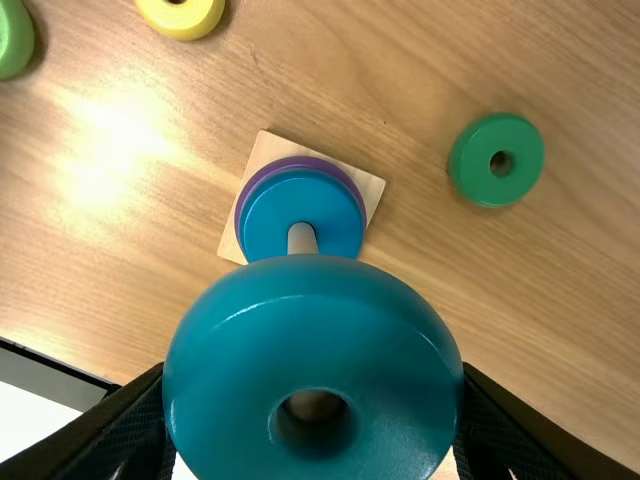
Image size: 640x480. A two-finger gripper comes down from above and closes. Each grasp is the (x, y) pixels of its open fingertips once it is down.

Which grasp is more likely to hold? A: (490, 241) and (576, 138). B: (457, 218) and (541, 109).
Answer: B

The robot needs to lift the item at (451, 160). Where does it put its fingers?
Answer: [[469, 218], [509, 97]]

